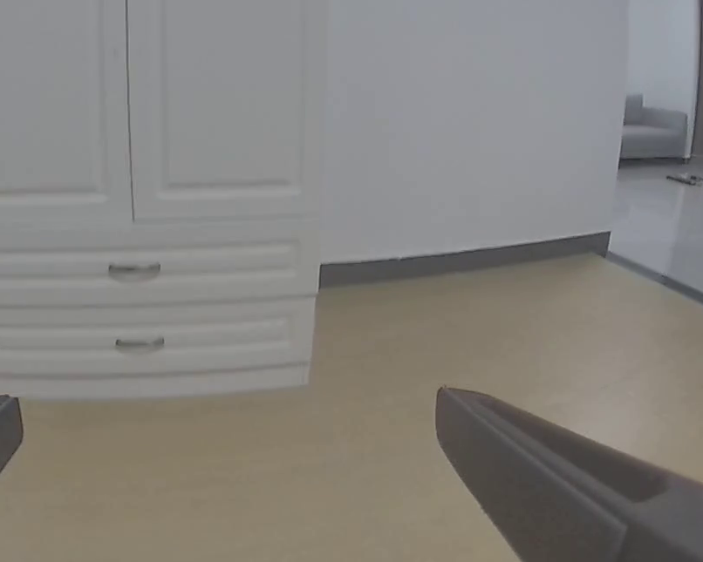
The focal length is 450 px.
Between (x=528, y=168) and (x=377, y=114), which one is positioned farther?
(x=528, y=168)

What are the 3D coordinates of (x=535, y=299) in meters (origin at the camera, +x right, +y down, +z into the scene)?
(0.684, 0.083, 1.729)

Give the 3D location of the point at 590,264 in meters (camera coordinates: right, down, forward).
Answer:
(1.095, -0.039, 2.073)

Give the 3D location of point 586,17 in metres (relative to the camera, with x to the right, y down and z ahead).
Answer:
(1.075, -1.039, 1.706)

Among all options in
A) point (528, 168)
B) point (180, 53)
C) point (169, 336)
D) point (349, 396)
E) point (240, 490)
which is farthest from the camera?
point (528, 168)

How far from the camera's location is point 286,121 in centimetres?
86.0

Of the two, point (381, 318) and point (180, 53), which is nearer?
point (180, 53)

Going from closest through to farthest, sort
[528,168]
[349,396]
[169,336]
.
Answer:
[169,336] < [349,396] < [528,168]

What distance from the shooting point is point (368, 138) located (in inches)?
60.26

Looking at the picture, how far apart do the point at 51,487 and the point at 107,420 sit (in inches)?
8.70

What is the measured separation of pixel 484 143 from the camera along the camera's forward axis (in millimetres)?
1725

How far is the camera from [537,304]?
1.682 m

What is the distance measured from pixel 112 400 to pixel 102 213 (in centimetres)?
47.6

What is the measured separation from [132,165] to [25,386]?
60.9cm

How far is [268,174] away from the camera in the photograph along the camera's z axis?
0.891 metres

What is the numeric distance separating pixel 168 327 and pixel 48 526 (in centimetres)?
47.0

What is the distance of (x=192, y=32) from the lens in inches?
28.31

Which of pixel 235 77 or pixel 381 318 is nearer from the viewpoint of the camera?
pixel 235 77

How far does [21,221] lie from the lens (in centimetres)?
73.2

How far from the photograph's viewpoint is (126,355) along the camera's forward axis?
3.086 feet

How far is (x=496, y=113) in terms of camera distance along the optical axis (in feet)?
5.561

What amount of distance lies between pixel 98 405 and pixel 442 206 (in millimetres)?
1357

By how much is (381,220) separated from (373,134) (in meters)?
0.315
